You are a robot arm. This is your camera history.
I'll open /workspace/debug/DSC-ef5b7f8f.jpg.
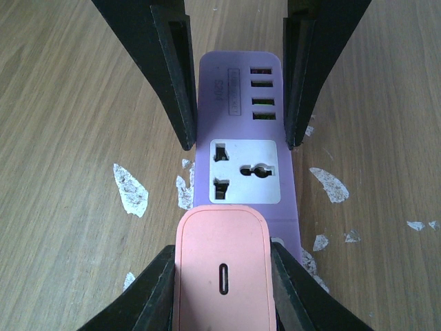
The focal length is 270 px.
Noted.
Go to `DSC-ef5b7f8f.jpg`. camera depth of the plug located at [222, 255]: 8cm.
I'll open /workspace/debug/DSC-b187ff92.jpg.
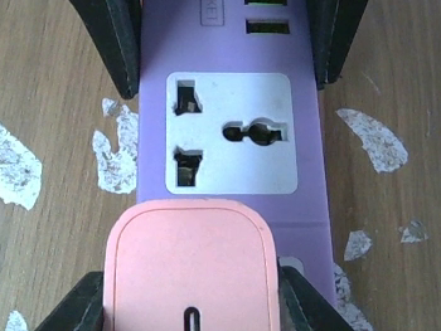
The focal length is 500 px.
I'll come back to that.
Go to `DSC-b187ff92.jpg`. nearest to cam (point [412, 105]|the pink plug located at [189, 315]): The pink plug located at [189, 315].
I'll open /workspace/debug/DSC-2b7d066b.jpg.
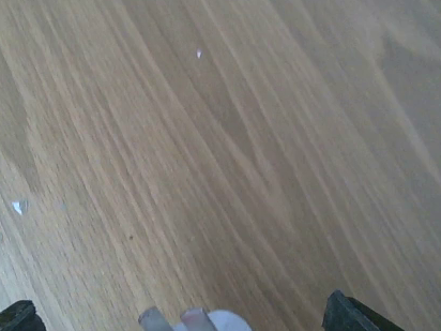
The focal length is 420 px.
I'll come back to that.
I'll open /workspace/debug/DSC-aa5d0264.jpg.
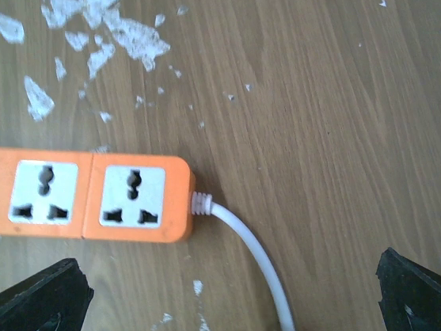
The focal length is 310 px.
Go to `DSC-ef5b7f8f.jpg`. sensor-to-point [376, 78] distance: 20cm.
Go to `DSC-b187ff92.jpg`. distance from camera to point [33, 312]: 14cm.
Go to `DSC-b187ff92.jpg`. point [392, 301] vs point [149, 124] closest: Point [149, 124].
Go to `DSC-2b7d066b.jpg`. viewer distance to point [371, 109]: 17cm.
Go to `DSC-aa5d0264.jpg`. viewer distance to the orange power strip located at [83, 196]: 17cm.
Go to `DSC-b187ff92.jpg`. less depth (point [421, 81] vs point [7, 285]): Point [7, 285].
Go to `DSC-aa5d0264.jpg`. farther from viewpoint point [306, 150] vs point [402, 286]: Point [306, 150].
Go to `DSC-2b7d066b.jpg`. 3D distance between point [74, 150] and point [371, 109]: 12cm.
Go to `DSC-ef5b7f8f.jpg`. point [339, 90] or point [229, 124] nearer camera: Point [229, 124].
